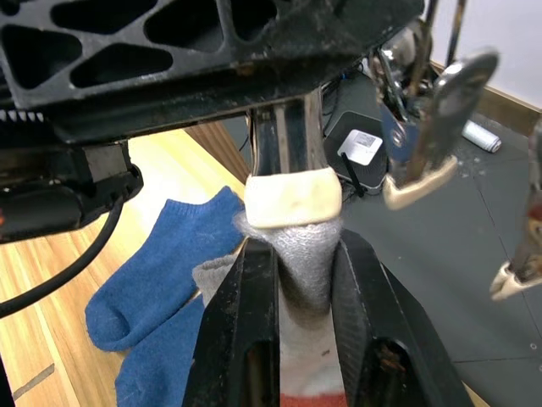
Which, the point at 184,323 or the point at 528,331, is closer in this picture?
the point at 184,323

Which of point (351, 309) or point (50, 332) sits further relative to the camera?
point (50, 332)

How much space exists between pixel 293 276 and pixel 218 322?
0.024 metres

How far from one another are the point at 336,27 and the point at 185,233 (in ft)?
0.958

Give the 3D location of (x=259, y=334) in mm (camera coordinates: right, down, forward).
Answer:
(-2, 24, 60)

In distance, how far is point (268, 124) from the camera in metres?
0.073

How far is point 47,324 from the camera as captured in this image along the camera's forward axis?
1.083ft

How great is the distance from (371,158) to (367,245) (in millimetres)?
955

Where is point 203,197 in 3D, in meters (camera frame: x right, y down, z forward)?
(-0.072, -0.007, 0.346)

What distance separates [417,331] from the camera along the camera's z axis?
0.199 ft

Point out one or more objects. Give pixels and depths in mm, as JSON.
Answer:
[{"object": "light grey sock", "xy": [306, 263], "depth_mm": 80}, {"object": "clip", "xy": [292, 197], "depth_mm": 76}]

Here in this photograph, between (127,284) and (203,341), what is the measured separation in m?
0.286

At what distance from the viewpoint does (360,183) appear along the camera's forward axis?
0.966 meters

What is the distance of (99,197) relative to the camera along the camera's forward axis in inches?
3.64

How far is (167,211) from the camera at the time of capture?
1.108 feet

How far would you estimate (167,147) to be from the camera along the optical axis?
1.292 feet

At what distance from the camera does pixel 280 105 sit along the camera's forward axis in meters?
0.071

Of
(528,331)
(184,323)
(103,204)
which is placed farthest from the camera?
(528,331)
